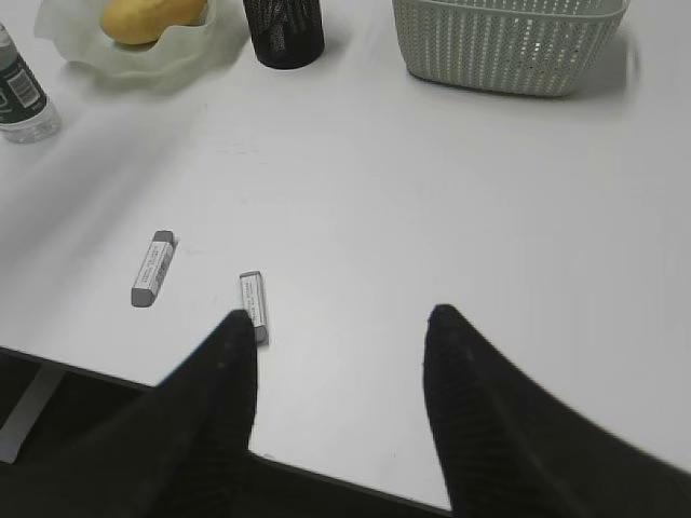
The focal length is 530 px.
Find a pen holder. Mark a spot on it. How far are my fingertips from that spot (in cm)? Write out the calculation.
Where the fingertips would meet: at (342, 349), depth ≈ 12.1 cm
Pen holder: at (285, 31), depth ≈ 52.4 cm
Ahead = object depth - fingertip depth = 52.4 - 12.1 = 40.3 cm
Right of the fingertips ≈ -6.0 cm
Down from the fingertips ≈ -22.9 cm
Straight-line distance = √(ahead² + right² + down²) = √(40.3² + (-6.0)² + (-22.9)²) = 46.7 cm
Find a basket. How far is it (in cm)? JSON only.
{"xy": [507, 42], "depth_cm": 45.2}
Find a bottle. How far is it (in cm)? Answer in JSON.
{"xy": [21, 97], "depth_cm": 47.3}
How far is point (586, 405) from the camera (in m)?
0.33
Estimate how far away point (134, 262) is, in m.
0.42
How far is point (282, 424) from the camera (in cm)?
33.6
